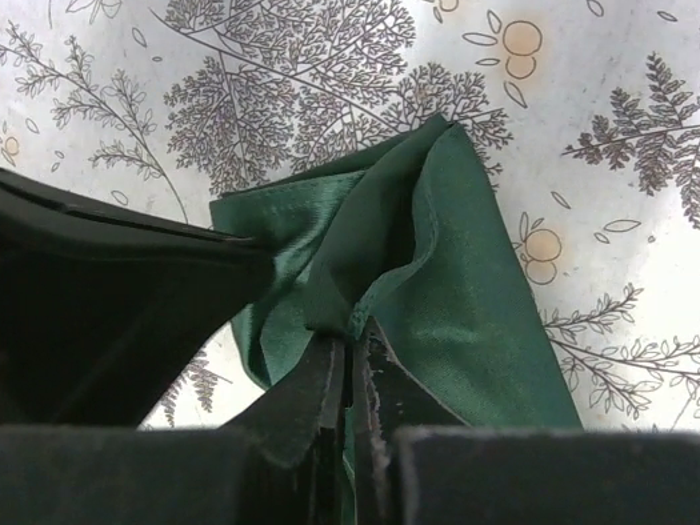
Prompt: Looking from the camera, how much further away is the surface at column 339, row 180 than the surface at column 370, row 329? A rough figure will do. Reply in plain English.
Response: From the camera, the surface at column 339, row 180 is more distant than the surface at column 370, row 329 by 5 cm.

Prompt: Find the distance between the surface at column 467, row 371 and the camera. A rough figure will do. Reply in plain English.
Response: The surface at column 467, row 371 sits 18 cm from the camera.

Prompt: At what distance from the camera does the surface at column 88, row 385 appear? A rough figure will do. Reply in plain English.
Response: The surface at column 88, row 385 is at a depth of 13 cm.

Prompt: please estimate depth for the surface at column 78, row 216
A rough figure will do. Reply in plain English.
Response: The depth of the surface at column 78, row 216 is 13 cm.

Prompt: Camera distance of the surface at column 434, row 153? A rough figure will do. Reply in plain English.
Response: From the viewpoint of this photo, the surface at column 434, row 153 is 17 cm away.

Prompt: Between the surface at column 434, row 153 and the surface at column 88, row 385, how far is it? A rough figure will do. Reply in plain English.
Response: The distance from the surface at column 88, row 385 to the surface at column 434, row 153 is 11 cm.

